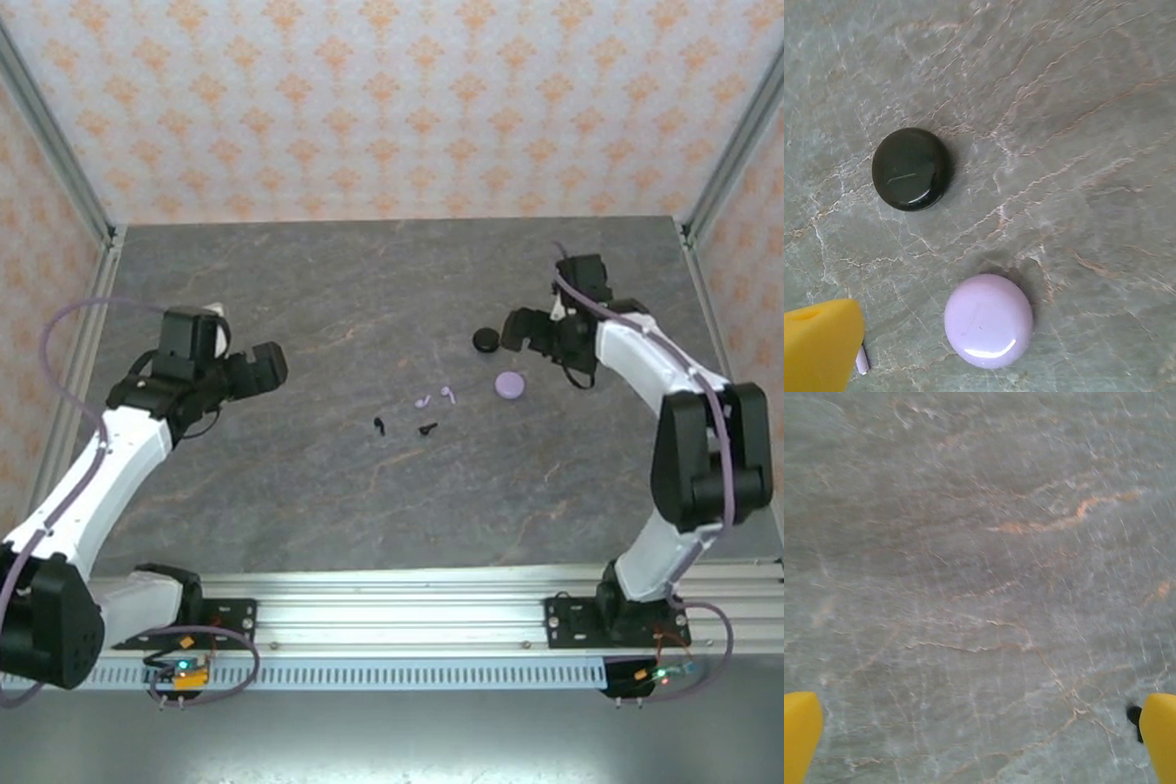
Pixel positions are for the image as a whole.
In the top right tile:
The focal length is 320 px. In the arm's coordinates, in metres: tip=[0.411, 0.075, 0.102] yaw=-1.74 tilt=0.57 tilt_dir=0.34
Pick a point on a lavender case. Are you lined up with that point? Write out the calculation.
Lavender case: pixel (989, 321)
Where the gripper would land: (1067, 262)
Gap right in the image ≈ -0.038 m
Gap up in the image ≈ -0.029 m
Image right, in the arm's axes = (cos(yaw), sin(yaw)) = (cos(-1.74), sin(-1.74)) = (-0.168, -0.986)
Image up, in the arm's axes = (-sin(yaw), cos(yaw)) = (0.986, -0.168)
Move = gap right × image right + gap up × image up = -0.038 × (-0.168, -0.986) + (-0.029) × (0.986, -0.168) = (-0.022, 0.042) m
New position = tip + move = (0.411, 0.075) + (-0.022, 0.042) = (0.389, 0.117) m
Length of the move = √((-0.022)² + 0.042²) = 0.047 m
Lined up (within 0.02 m)? 0.047 ≥ 0.02, so no
